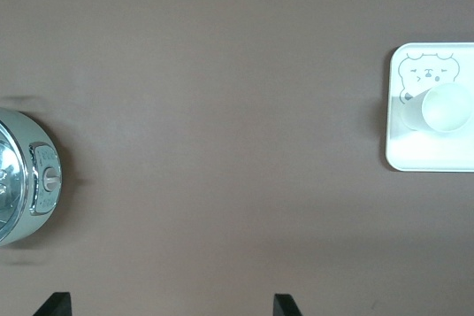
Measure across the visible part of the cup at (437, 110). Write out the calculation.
True size ≈ 7.3 cm
Edges: (437, 86), (437, 131)
Size in pixels = 131 - 86 = 45 px
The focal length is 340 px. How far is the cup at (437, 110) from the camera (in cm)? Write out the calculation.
Distance = focal length · true size / size in pixels = 340 · 7.3 / 45 = 55.2 cm
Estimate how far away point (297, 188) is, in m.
0.626
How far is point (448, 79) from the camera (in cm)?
59.4
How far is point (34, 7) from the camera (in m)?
0.631
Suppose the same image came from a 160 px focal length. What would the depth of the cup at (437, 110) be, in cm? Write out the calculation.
Distance = focal length · true size / size in pixels = 160 · 7.3 / 45 = 26.0 cm
